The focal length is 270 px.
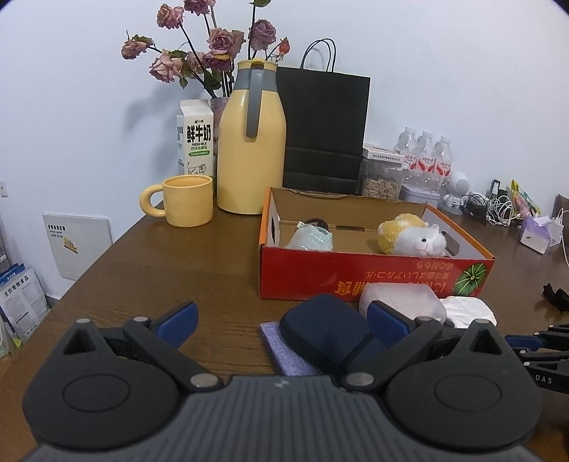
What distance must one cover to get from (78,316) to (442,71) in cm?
100.2

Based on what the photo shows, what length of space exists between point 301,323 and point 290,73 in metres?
0.56

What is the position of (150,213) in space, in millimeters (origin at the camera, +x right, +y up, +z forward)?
(-251, 47, 458)

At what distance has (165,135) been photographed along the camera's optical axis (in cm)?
70.1

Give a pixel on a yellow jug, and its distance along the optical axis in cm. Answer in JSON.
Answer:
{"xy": [249, 142], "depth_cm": 46.3}

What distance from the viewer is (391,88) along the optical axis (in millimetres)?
626

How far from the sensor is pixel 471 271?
0.950 feet

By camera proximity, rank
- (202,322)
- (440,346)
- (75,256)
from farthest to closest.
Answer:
(75,256)
(202,322)
(440,346)

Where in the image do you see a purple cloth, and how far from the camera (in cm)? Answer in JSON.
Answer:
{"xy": [285, 352], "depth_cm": 20.4}

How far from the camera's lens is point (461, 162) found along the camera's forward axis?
70.4cm

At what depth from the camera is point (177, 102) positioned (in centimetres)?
65.8

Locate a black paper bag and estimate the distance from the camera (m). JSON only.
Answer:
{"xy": [324, 128], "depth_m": 0.589}

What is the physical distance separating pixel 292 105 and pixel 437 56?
19.87 inches

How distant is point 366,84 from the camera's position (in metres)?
0.52

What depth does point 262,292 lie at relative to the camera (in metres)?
0.30

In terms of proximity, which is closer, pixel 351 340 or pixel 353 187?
pixel 351 340

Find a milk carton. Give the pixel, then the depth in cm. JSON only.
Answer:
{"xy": [196, 139], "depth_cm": 54.4}

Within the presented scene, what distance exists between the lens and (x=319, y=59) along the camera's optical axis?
0.60 metres

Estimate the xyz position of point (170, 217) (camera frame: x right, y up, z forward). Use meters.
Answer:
(-0.203, 0.037, 0.451)

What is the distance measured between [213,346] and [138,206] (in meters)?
0.74

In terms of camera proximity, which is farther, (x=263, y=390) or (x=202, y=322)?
(x=202, y=322)

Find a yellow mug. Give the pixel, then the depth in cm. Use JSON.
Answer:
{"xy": [189, 204], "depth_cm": 44.1}

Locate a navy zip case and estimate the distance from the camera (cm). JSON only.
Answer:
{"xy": [327, 334], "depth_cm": 20.3}
